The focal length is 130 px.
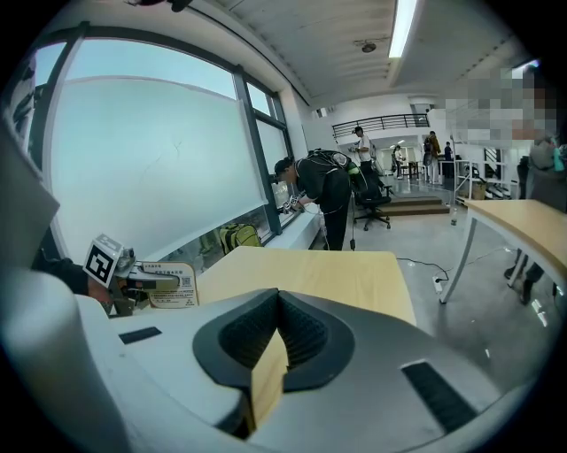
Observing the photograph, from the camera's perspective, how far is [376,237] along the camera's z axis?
1.67m

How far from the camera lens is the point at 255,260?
1.555 ft

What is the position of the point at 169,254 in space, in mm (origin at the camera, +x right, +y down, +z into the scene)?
(-712, 193, 710)

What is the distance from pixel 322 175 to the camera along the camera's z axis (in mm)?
1194

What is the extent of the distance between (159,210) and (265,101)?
2.22 metres

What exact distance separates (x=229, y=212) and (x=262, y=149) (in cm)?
81.9

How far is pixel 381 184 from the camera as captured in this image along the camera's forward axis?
2092 millimetres

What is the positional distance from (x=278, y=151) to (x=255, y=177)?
28.32 inches

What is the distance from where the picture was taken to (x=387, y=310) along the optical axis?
0.601 ft

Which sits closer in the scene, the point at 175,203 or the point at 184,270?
the point at 184,270

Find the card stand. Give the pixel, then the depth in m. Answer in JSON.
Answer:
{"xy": [166, 286], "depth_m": 0.199}

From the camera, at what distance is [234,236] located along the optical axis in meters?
0.85

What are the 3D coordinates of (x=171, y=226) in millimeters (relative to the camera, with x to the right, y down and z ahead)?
(-678, 15, 701)

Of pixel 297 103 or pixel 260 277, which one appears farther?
pixel 297 103

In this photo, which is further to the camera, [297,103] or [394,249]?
[297,103]

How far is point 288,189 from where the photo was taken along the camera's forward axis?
2130mm

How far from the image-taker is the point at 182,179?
759 mm

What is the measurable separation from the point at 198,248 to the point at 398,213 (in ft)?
10.29
